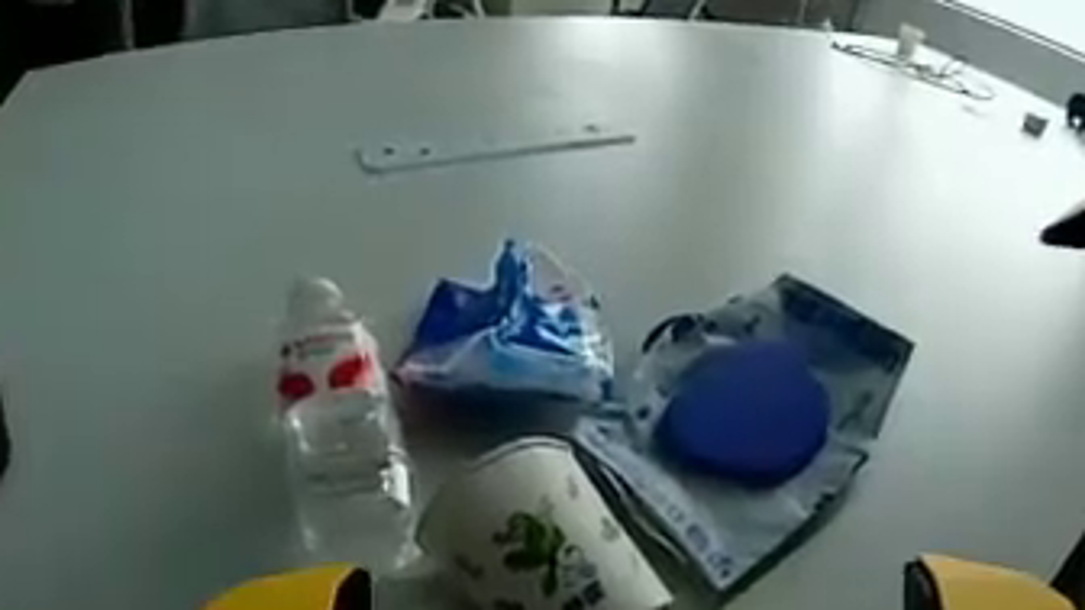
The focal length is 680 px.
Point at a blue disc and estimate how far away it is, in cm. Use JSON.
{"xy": [744, 421], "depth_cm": 34.5}
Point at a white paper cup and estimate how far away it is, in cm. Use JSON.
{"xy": [524, 534], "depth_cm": 22.2}
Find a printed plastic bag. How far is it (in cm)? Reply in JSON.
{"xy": [485, 356], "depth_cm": 30.6}
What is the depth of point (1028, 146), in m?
1.128
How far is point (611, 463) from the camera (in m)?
0.291
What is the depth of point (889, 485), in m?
0.346
